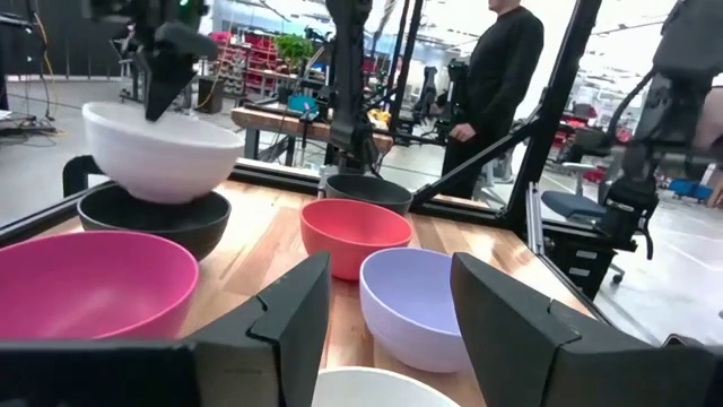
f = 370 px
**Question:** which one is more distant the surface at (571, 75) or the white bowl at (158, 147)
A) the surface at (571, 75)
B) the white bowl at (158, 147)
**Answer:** A

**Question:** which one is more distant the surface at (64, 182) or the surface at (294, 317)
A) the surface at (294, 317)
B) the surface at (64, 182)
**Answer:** B

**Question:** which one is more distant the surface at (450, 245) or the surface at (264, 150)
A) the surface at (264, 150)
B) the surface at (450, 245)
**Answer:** A

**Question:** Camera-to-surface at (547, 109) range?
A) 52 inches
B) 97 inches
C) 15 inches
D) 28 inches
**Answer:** D

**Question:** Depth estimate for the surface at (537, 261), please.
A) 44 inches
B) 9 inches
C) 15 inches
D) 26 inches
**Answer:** D

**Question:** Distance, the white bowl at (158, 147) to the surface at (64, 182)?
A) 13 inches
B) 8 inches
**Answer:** A

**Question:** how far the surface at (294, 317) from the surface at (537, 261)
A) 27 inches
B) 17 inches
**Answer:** A

